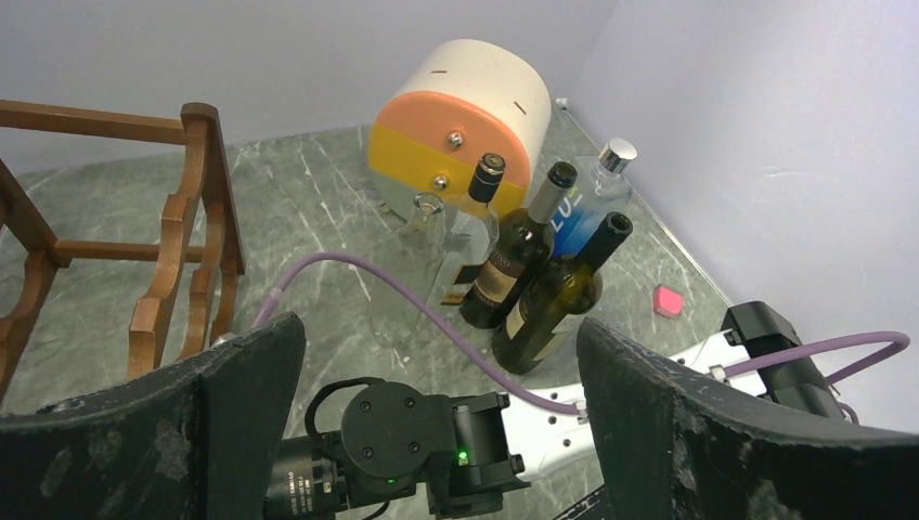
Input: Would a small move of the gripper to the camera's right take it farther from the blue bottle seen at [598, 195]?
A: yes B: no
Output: B
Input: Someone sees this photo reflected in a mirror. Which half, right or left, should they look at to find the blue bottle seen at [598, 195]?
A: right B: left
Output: B
